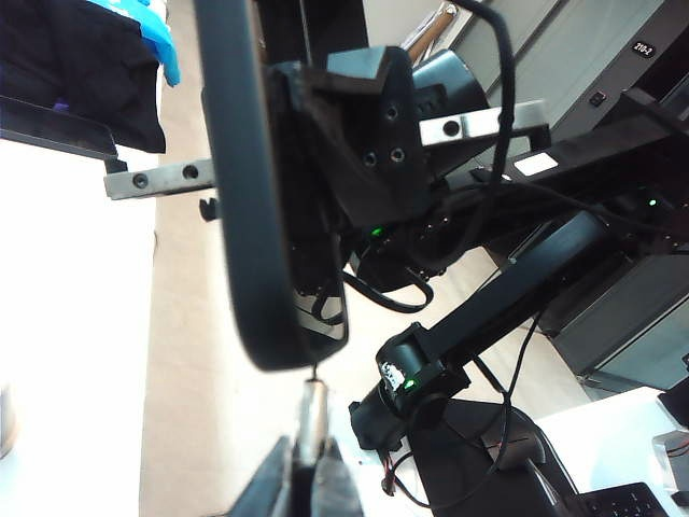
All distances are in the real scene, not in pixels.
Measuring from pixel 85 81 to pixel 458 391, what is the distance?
2.105ft

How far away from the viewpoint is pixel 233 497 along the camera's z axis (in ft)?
4.265

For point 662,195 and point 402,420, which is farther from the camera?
point 402,420

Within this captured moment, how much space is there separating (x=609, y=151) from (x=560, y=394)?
3001 mm

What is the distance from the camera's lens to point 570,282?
1.472 feet

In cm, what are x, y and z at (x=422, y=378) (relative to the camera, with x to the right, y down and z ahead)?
(6.6, 11.4, 47.0)

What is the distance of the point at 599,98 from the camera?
137.01 inches

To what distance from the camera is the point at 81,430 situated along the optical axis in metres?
0.385

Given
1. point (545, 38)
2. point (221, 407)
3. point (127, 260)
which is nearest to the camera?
point (127, 260)

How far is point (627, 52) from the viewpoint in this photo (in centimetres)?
338.6

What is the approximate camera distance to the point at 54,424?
1.234 ft

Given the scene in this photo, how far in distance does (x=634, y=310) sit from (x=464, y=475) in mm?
3143

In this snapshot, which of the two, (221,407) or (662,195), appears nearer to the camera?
(662,195)

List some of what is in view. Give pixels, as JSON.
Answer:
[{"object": "phone", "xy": [253, 194]}]

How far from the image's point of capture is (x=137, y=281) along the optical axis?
53.7cm

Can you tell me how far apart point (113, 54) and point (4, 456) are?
592 millimetres

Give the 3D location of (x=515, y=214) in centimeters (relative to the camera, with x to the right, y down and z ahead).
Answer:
(12.0, -3.4, 36.5)

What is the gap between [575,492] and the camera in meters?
0.686
